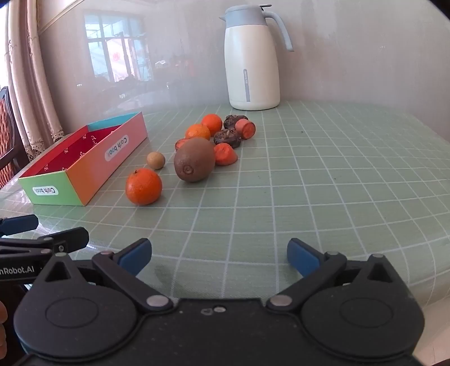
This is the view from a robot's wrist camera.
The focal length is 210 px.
Of the white jug and the tangerine @ (144, 184), the one sitting further away is the white jug.
The width across the brown kiwi @ (194, 160) works out to 5 cm.
From the look of it, the brown kiwi @ (194, 160) is 22 cm from the camera.
The depth of the small tan fruit @ (155, 159) is 28 cm.
